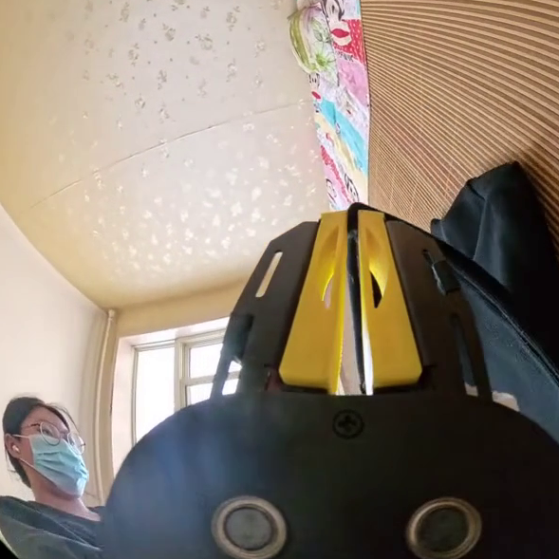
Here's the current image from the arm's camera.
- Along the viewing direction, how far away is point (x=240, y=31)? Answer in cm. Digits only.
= 102.6
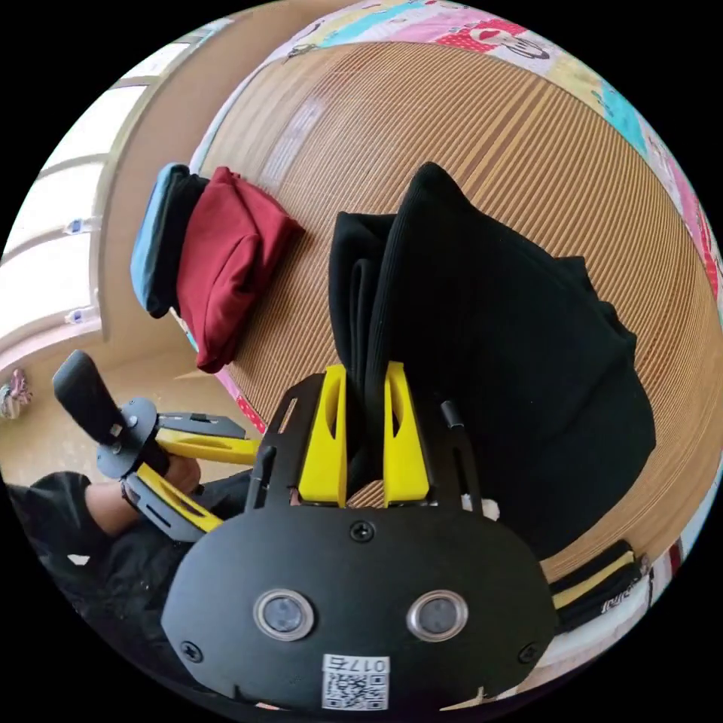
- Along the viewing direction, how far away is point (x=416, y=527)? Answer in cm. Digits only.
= 4.5
